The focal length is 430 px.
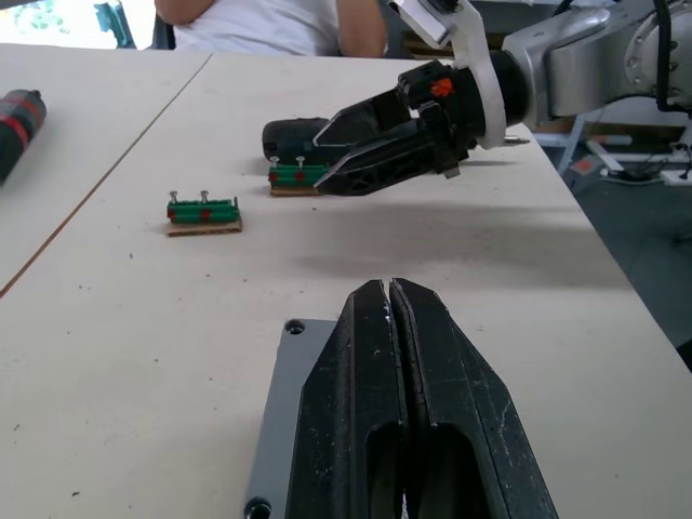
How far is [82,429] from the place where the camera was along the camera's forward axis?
0.182m

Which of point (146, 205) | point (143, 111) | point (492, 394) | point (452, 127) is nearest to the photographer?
point (492, 394)

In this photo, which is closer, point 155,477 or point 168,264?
point 155,477

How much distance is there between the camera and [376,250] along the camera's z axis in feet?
0.913

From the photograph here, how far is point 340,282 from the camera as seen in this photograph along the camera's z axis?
0.838 ft

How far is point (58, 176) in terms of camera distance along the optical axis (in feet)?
1.113

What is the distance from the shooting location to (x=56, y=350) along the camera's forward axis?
8.37 inches

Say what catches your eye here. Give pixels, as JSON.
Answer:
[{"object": "lid", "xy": [282, 433]}]

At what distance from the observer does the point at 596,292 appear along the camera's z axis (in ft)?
0.851

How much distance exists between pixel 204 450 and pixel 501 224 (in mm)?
238

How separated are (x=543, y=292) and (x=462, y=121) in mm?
115

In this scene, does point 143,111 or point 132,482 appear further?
point 143,111

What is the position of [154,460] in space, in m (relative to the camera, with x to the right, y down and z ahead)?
(-0.079, 0.084, 0.173)

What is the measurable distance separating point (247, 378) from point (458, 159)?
7.26 inches

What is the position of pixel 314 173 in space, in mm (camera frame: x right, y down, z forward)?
(-25, -63, 323)

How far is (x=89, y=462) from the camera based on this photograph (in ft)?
0.561

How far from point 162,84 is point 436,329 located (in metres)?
0.544

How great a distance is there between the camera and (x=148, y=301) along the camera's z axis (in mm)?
240
